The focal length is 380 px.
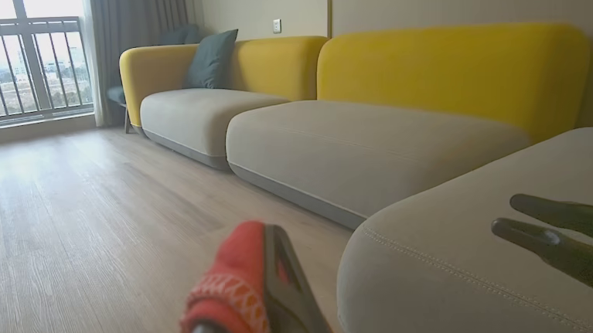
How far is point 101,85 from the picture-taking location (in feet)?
10.899

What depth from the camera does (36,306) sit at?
99.2 centimetres

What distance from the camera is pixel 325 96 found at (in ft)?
6.863

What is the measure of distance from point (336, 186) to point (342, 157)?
0.360 feet

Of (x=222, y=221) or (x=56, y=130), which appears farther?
(x=56, y=130)

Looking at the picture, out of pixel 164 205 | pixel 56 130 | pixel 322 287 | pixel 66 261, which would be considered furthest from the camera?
pixel 56 130

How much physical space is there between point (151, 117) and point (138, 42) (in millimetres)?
1338

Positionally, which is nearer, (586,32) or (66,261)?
(66,261)

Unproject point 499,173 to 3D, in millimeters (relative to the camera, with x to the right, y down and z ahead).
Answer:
(421, 16, 816)

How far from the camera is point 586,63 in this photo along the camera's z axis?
1315mm

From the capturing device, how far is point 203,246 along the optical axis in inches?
50.45

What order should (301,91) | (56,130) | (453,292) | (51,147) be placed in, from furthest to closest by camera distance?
(56,130), (51,147), (301,91), (453,292)

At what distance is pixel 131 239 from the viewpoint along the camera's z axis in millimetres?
1357

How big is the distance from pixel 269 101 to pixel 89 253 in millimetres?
1149

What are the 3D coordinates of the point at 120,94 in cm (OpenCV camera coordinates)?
(-149.4, -60.9, 314.9)

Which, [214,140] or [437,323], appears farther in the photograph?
[214,140]

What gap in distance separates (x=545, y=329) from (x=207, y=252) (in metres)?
1.004

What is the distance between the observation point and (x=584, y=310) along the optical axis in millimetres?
436

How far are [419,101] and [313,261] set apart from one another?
0.871 meters

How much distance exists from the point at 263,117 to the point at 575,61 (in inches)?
44.34

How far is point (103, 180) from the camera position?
1.976 meters

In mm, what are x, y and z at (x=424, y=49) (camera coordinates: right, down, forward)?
(514, -473, 1604)

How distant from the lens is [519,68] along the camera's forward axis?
52.27 inches
